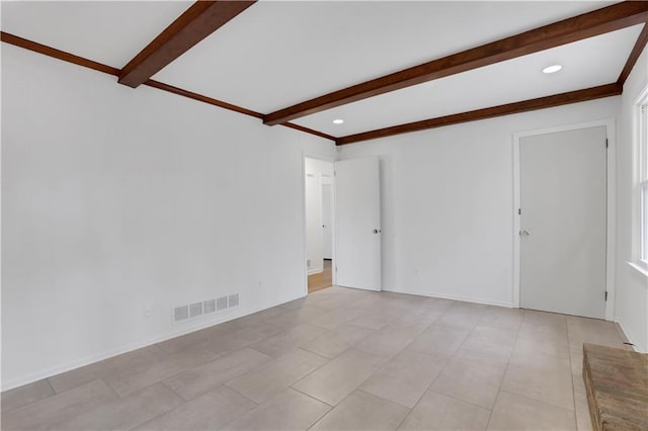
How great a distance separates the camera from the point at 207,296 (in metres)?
3.46

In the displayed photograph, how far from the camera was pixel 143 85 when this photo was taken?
2.96 m

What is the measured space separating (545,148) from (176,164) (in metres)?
4.16

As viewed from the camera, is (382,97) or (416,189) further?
(416,189)

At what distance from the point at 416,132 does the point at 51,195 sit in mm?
4253

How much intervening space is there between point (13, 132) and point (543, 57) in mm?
4147

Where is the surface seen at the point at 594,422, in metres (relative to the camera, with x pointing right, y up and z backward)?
(1.48, -1.13, -1.72)

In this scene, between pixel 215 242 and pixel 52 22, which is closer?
pixel 52 22

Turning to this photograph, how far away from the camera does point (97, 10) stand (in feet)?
6.47

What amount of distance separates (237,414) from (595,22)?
11.0 ft

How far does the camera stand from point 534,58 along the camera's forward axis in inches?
104

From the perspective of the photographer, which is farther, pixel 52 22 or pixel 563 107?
pixel 563 107

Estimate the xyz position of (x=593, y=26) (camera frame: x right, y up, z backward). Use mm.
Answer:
(1753, 1227, -2047)

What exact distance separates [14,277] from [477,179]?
475cm

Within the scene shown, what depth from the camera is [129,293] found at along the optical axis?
284 centimetres

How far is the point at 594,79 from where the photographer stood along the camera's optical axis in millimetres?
3113

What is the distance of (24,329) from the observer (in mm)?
2303

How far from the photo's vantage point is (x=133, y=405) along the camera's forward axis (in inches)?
80.0

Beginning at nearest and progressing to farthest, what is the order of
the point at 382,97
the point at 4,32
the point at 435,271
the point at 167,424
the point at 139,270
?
the point at 167,424
the point at 4,32
the point at 139,270
the point at 382,97
the point at 435,271

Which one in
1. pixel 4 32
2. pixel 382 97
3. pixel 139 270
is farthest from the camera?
pixel 382 97

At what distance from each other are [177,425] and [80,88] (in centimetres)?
266

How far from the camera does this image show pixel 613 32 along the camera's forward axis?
7.47 ft

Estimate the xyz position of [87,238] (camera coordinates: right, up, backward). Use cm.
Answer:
(-196, -19, -261)
